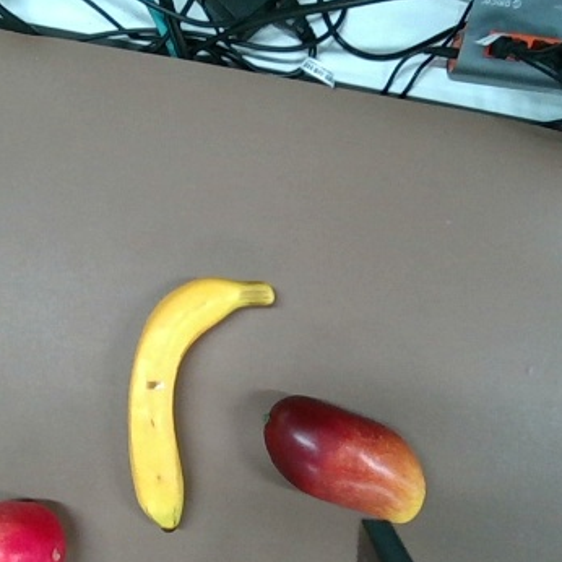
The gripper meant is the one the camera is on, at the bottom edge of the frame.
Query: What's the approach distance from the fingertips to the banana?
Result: 282 mm
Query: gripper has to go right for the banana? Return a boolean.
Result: false
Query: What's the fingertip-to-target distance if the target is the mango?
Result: 276 mm
